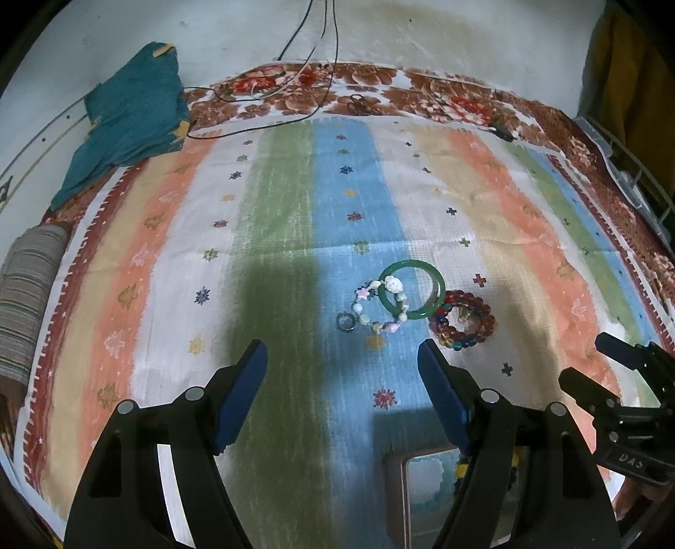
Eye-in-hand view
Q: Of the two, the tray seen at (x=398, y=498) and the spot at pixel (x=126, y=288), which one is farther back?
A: The spot at pixel (x=126, y=288).
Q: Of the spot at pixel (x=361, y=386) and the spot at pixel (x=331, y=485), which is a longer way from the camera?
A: The spot at pixel (x=361, y=386).
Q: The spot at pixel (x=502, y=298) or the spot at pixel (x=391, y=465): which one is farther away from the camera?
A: The spot at pixel (x=502, y=298).
